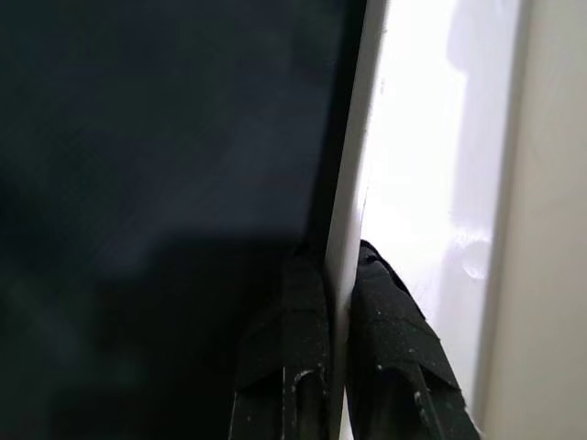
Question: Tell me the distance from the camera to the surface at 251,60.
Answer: Roughly 114 millimeters from the viewpoint.

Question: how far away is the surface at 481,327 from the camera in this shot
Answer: 145 millimeters or so.

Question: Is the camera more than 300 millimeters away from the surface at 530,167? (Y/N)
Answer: N

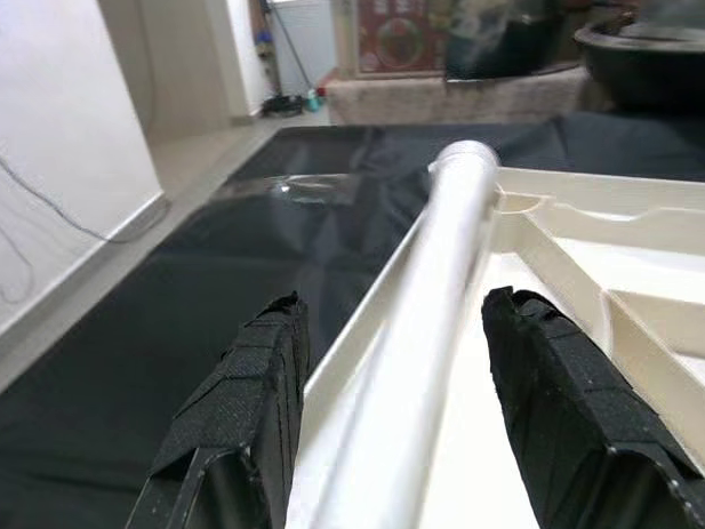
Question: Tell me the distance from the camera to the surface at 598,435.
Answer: Roughly 61 millimeters from the viewpoint.

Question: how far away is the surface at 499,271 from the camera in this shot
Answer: 295 millimeters or so.

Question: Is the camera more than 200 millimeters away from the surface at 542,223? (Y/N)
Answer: Y

